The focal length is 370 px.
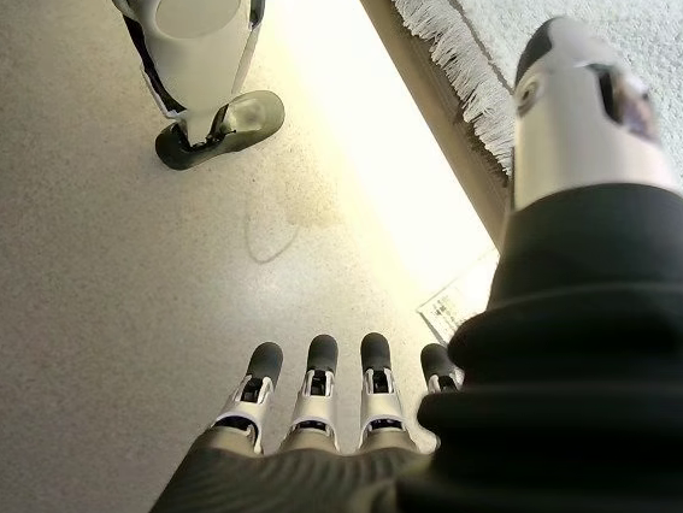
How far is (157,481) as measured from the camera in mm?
611

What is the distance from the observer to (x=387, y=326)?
610 millimetres

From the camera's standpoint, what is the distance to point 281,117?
55.9 centimetres

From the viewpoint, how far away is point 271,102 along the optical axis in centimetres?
55.5

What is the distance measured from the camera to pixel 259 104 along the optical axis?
1.815 feet

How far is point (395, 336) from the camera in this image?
0.614 meters

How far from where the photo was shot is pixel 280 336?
59.9cm

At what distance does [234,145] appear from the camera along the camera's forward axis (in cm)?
56.3

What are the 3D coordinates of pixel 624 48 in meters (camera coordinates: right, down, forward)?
(0.228, -0.168, 0.302)

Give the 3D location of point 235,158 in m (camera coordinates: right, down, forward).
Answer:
(-0.158, -0.147, 0.564)
